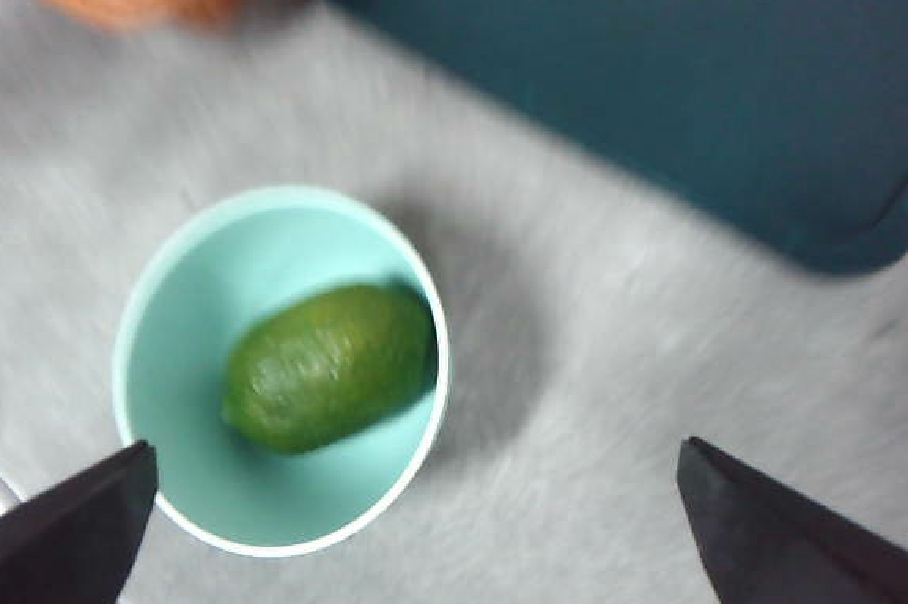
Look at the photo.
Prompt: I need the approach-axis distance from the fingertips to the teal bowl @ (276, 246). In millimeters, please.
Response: 155 millimeters

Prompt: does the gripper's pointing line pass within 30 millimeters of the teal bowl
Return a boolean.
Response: false

